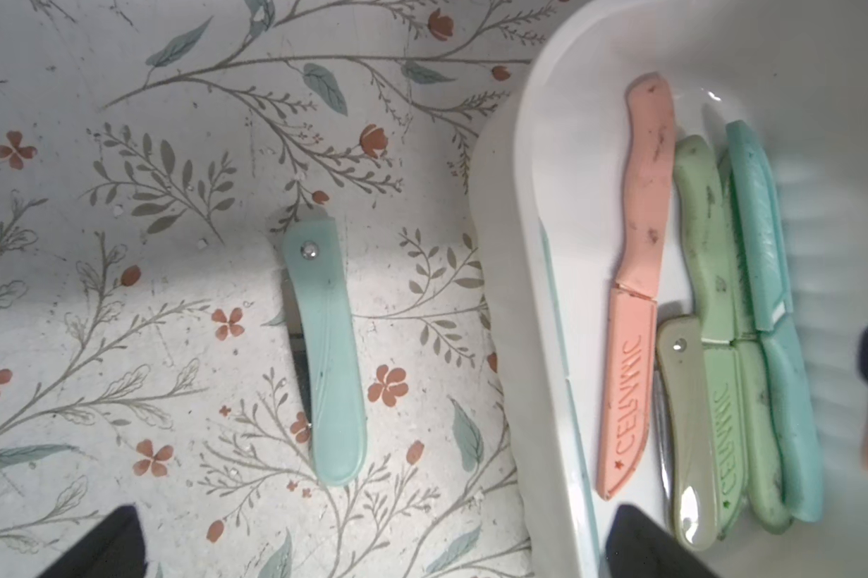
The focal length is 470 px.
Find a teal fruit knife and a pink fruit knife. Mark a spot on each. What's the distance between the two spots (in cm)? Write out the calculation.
Teal fruit knife: at (752, 177), depth ≈ 20.9 cm
Pink fruit knife: at (625, 417), depth ≈ 20.8 cm
Gap across the image ≈ 11.4 cm
Depth gap = 20.9 - 20.8 = 0.1 cm
Straight-line distance = √(gap across the image² + depth gap²) = √(11.4² + 0.1²) = 11.4 cm
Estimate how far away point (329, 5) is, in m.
0.186
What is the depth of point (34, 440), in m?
0.170
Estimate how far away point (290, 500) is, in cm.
18.7
